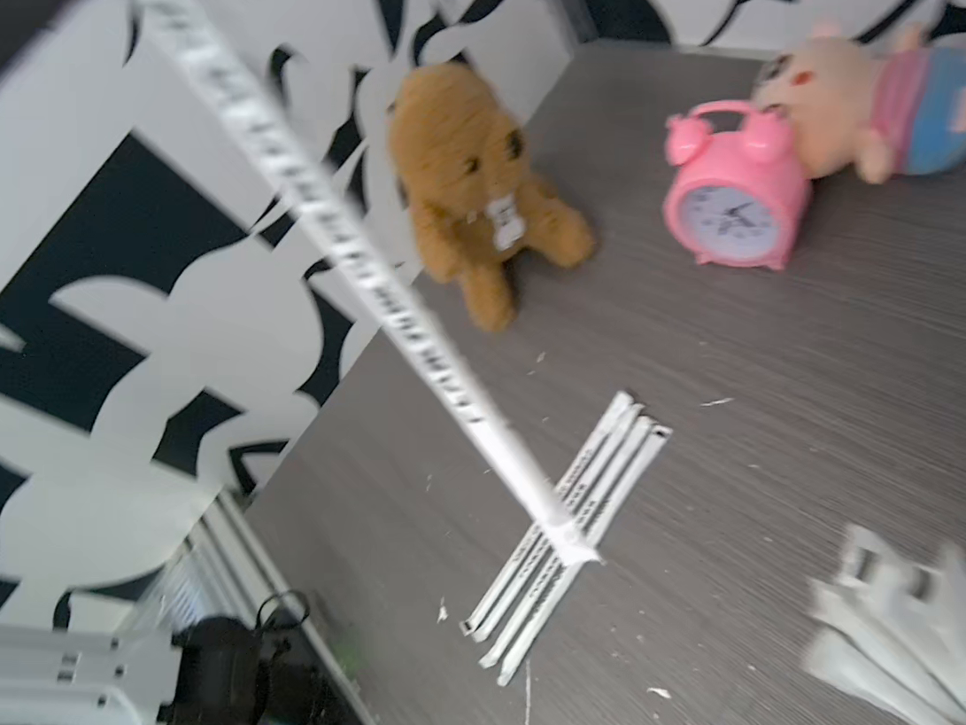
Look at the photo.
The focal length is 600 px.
### 60mm of clearance, enough for the pink alarm clock?
(A) No
(B) Yes
(A) No

